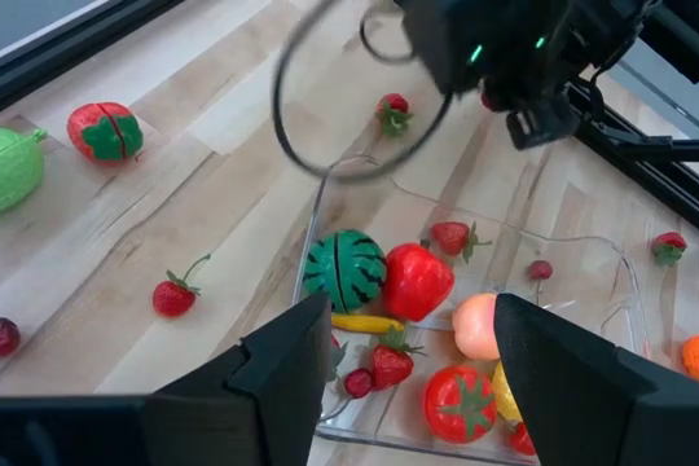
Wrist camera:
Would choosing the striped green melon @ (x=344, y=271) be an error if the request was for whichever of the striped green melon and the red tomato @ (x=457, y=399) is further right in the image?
Yes.
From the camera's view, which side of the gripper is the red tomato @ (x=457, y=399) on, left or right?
Right.
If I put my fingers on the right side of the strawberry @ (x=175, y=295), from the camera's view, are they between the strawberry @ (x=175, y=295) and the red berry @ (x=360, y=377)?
Yes.
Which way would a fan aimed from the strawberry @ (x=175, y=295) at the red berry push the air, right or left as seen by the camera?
Right.
